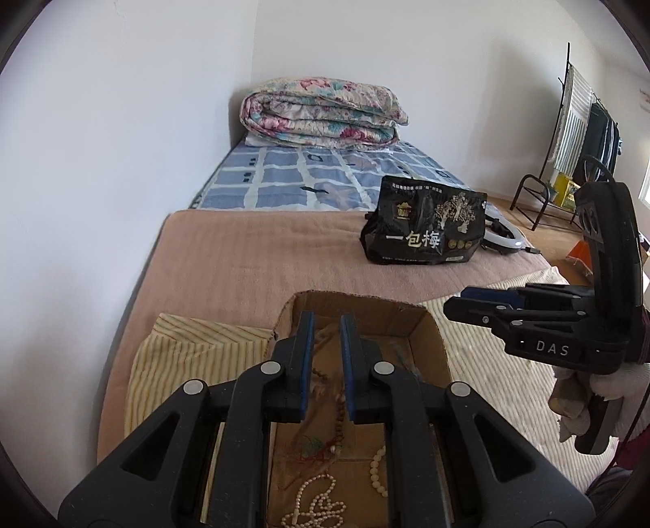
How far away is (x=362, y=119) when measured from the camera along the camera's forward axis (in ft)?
3.19

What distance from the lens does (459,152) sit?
1602 mm

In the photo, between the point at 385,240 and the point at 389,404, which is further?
the point at 385,240

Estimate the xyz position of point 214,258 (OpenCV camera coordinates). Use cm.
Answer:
(-18.3, 0.4, 38.4)

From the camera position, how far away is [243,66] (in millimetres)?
900

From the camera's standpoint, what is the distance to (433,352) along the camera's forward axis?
245mm

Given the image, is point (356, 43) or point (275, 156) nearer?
point (275, 156)

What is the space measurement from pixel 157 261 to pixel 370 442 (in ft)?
1.32

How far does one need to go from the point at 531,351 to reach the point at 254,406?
0.14 m

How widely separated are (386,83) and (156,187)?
4.820 feet

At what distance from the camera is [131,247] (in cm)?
30.7

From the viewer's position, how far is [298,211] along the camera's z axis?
1.745ft

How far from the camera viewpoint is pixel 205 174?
0.68 meters

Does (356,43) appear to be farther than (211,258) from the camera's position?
Yes

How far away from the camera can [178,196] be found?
495 mm

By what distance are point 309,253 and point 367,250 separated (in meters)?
0.10

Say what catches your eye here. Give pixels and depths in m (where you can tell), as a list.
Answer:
- open cardboard box [366,299]: 0.273 m
- clothes rack [585,134]
- blurred brown bead necklace [339,410]
- pearl necklace [321,504]
- black snack bag [423,228]: 0.407 m
- folded floral quilt [321,114]: 0.945 m

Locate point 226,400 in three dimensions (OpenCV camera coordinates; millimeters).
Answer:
(-32, 46, 67)
